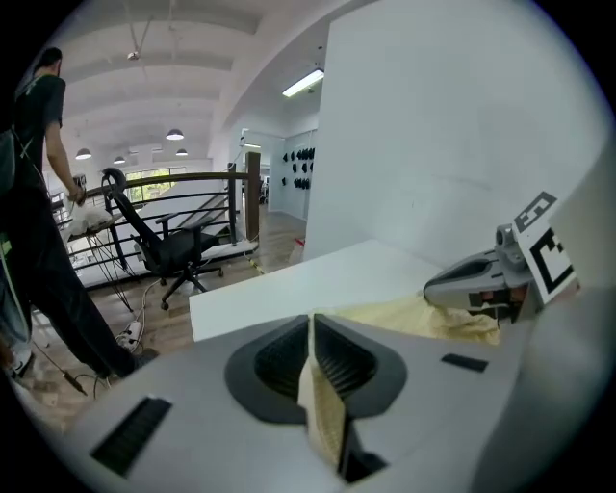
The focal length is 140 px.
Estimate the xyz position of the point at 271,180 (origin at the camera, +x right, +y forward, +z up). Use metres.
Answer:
(-1.294, 4.819, 2.331)

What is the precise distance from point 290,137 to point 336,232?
199.03 inches

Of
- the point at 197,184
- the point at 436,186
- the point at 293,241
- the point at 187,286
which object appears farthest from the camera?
the point at 293,241

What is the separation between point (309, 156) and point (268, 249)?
3.044m

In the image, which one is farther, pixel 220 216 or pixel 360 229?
pixel 220 216

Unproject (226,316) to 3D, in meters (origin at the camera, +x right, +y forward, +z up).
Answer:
(-0.138, 0.212, -0.119)

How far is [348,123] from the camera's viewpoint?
527 millimetres

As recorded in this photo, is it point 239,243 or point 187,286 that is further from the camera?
point 239,243

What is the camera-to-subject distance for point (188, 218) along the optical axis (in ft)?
4.547

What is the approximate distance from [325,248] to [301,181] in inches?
155.03

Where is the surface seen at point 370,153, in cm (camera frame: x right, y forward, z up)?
(24.8, 49.8, 37.1)

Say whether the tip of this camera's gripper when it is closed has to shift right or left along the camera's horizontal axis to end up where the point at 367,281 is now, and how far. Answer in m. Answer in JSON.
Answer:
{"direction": "right", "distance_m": 0.127}

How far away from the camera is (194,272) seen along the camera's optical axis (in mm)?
1252

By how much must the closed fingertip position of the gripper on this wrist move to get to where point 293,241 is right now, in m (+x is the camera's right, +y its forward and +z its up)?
(-0.296, 2.613, 0.142)

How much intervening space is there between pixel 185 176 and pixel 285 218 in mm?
3242

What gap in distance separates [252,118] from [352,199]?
4.797 meters

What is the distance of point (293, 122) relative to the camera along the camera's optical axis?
381.6 centimetres

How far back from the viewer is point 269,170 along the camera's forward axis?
4.649 meters

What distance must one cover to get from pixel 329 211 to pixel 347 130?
0.398m

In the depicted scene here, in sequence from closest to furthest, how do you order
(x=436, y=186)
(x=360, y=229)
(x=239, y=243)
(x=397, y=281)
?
(x=397, y=281)
(x=436, y=186)
(x=360, y=229)
(x=239, y=243)

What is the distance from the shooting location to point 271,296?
256 millimetres

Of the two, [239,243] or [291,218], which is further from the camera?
[291,218]

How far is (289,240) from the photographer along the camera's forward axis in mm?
2745

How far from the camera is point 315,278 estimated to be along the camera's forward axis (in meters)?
0.318

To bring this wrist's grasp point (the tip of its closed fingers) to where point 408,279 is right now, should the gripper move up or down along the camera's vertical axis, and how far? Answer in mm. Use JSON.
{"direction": "down", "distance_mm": 26}

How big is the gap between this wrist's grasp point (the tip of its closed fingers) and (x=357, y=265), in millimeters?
308

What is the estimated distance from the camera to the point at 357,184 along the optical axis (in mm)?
574
